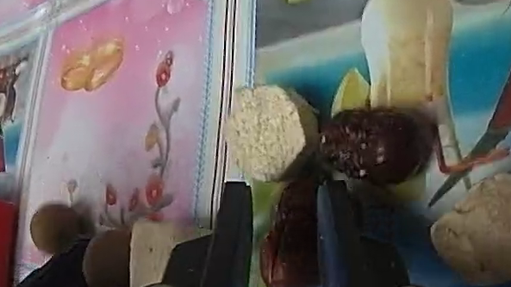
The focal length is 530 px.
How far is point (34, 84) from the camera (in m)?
0.270
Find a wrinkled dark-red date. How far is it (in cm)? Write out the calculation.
Position in the image: (374, 145)
Endpoints: (376, 109), (376, 184)
Size in pixels = 184 - 109 = 75 px
Actual size ~ 1.7 cm
Distance = focal length * actual size / size in pixels = 530 * 1.7 / 75 = 12.0 cm
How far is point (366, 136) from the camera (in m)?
0.118
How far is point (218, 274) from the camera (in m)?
0.084
